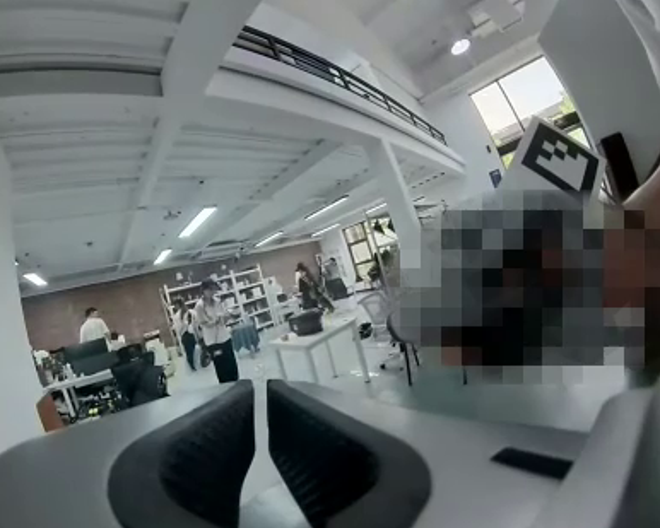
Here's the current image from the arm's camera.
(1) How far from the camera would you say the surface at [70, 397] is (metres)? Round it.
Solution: 2.30
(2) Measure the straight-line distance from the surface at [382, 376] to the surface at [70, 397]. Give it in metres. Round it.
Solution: 4.33
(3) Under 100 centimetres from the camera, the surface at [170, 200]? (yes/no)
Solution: no
